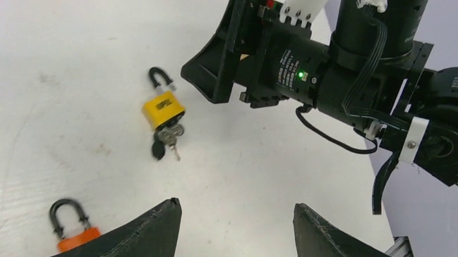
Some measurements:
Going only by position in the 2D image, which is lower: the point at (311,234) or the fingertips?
the point at (311,234)
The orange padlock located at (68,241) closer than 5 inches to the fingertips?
no
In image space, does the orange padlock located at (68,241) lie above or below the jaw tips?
below
